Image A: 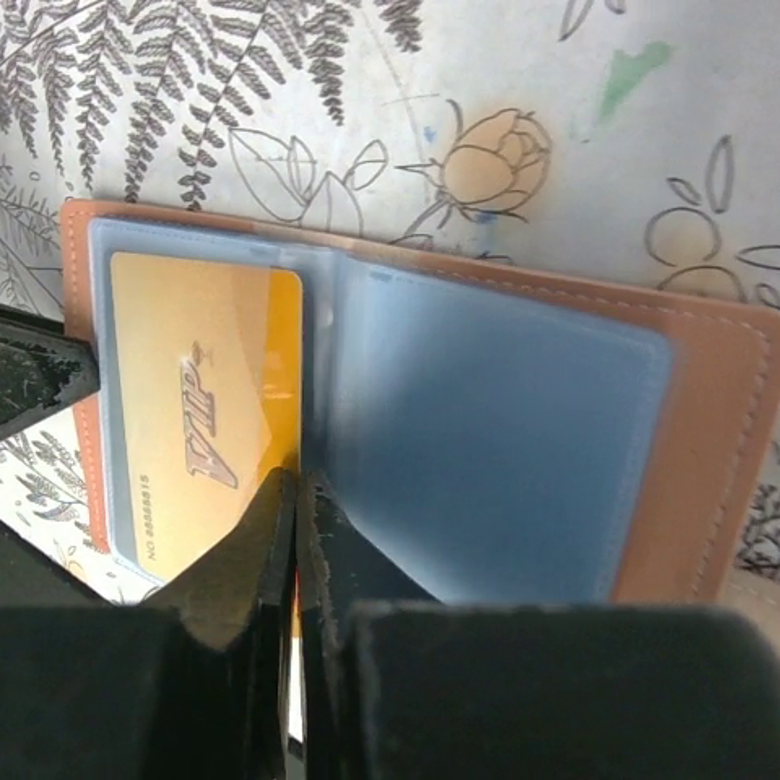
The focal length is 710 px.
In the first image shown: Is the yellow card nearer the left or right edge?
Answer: left
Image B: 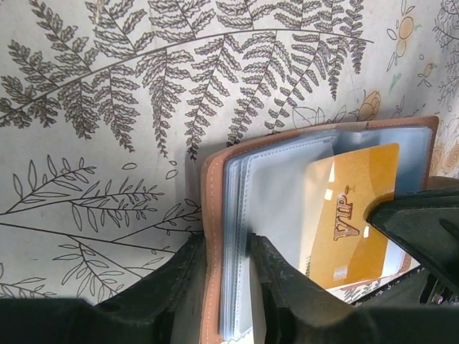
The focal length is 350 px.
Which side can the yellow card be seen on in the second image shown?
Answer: right
